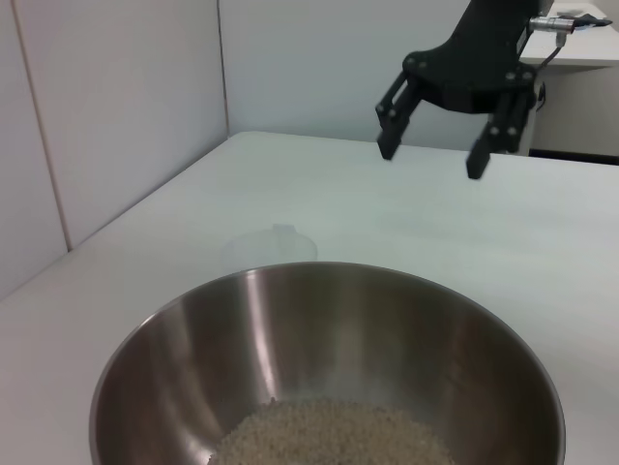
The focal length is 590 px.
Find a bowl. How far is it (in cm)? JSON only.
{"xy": [329, 320], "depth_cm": 39.6}
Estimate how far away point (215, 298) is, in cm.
37.1
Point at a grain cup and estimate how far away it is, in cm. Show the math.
Pixel: (273, 247)
Opposite edges: (221, 253), (310, 240)
Apparent span = √((310 - 221)² + (253 - 240)²) = 90 px
Real span ≈ 9.0 cm
Depth = focal length · real span / apparent span = 590 · 9.0 / 90 = 59.0 cm
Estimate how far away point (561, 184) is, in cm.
69.9
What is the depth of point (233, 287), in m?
0.381
